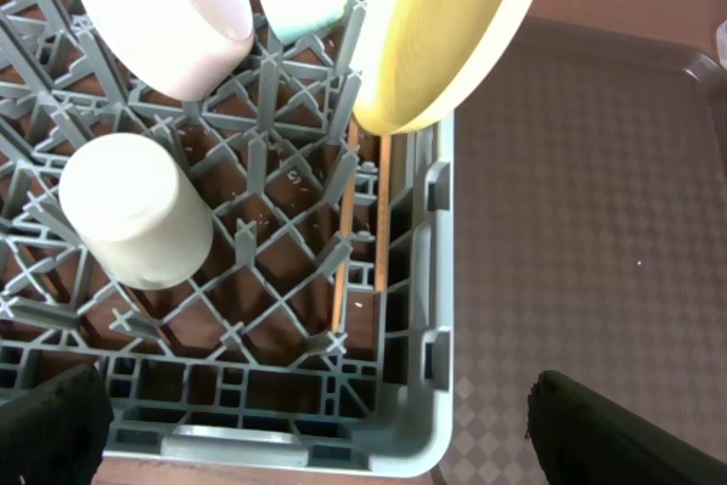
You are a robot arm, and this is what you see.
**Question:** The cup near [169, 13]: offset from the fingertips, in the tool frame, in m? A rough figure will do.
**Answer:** Left: 0.08 meters, up: 0.07 meters and forward: 0.21 meters

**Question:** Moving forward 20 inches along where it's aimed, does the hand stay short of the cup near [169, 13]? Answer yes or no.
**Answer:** No

